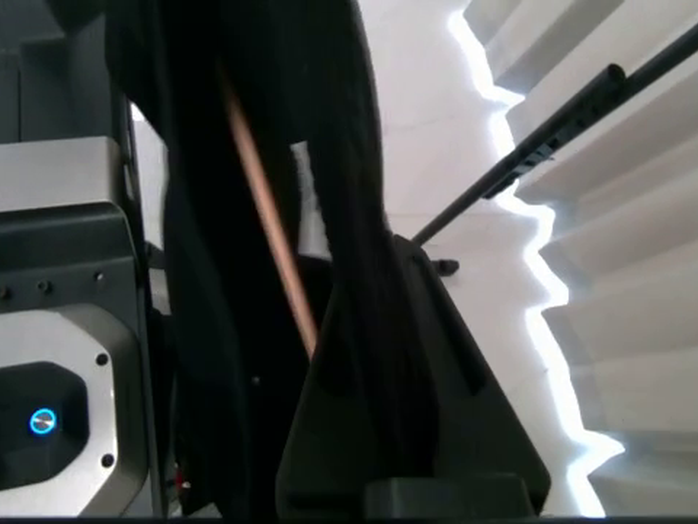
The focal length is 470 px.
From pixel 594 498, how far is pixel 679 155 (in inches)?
31.34

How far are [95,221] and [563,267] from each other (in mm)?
1145

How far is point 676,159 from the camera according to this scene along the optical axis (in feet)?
3.036

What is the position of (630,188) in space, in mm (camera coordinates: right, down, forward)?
(613, -160, 1022)

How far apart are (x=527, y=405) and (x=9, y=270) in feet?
3.761

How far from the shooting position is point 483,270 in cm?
124.6

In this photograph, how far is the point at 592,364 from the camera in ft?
3.630

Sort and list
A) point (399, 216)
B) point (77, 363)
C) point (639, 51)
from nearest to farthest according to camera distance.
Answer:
point (77, 363) < point (639, 51) < point (399, 216)

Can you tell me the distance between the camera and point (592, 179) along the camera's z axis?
1127 mm

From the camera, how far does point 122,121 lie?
0.340 meters

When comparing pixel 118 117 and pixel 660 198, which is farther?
pixel 660 198

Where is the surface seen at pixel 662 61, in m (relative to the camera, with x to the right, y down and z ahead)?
(0.315, -0.201, 0.470)

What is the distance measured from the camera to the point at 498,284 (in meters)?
1.242

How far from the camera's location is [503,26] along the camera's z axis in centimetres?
130.2

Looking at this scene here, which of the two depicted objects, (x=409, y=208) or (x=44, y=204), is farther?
(x=409, y=208)

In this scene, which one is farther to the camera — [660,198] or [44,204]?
[660,198]

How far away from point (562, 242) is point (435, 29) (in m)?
0.744

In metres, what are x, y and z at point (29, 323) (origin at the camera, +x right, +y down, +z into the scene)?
(-0.204, 0.039, 0.292)

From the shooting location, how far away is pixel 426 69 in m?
1.367

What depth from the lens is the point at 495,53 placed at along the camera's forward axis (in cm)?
135.2

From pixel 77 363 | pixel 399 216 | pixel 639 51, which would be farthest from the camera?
pixel 399 216

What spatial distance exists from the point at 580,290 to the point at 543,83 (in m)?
0.532

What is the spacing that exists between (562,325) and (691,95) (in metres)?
0.569
